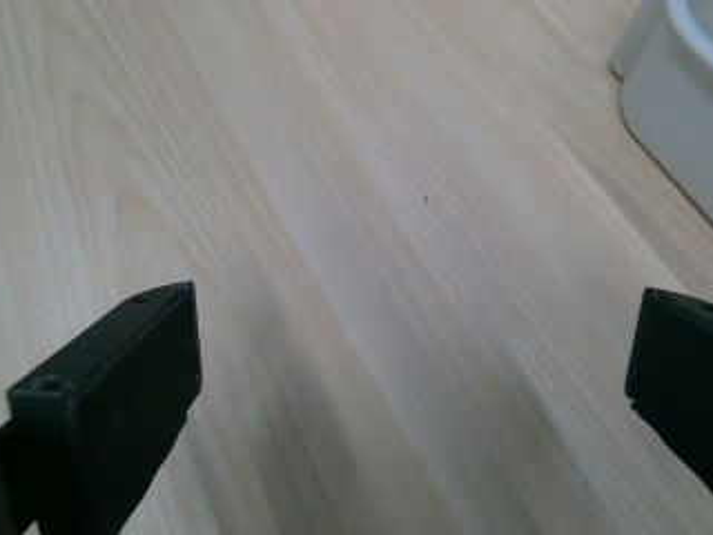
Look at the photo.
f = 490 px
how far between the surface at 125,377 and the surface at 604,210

13.2 centimeters

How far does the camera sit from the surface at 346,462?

11.4 centimeters

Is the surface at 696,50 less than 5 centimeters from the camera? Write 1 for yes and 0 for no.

0

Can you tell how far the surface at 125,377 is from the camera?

6.4 centimeters

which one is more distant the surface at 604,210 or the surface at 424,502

the surface at 604,210

